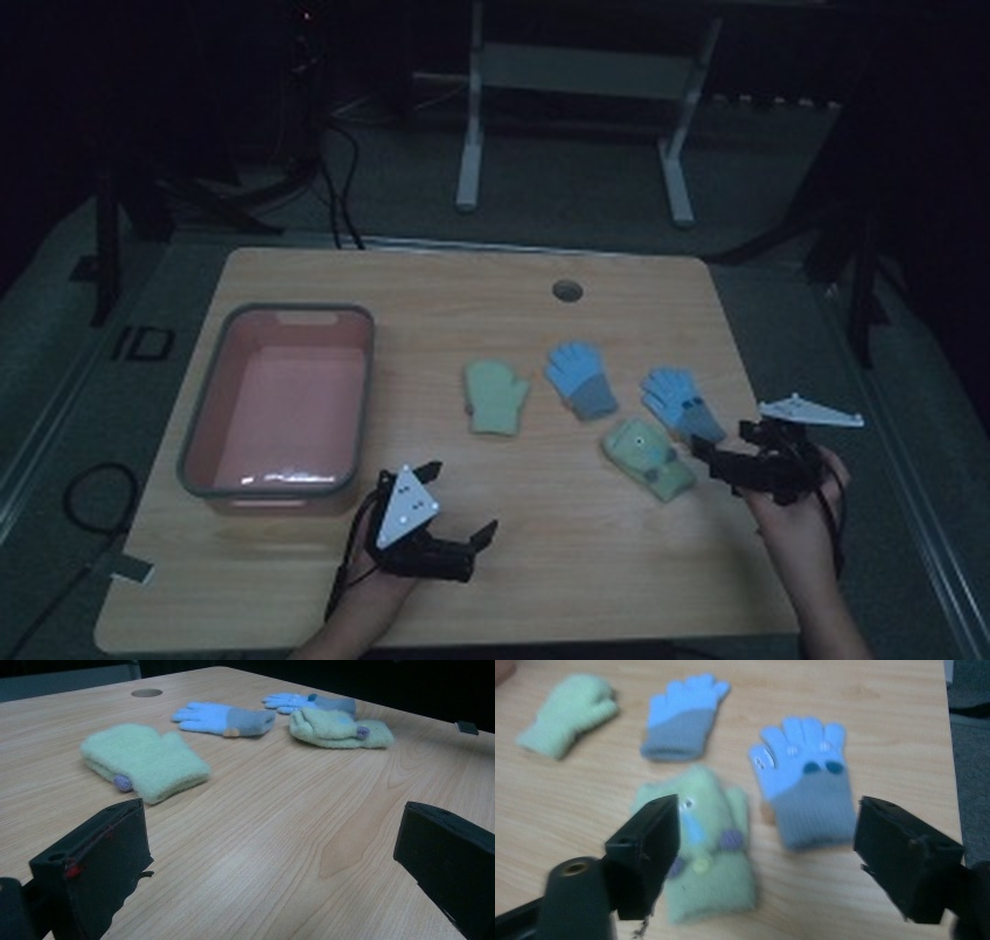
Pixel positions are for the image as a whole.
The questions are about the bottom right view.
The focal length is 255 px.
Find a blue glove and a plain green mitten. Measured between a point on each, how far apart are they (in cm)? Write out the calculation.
Blue glove: at (684, 715), depth ≈ 25.5 cm
Plain green mitten: at (568, 715), depth ≈ 26.5 cm
Gap in the image plane ≈ 12.6 cm
Depth gap = 26.5 − 25.5 = 1.0 cm
Straight-line distance = √(gap in the image plane² + depth gap²) = √(12.6² + 1.0²) = 12.6 cm
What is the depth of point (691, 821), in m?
0.177
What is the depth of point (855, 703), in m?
0.258
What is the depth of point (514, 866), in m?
0.199
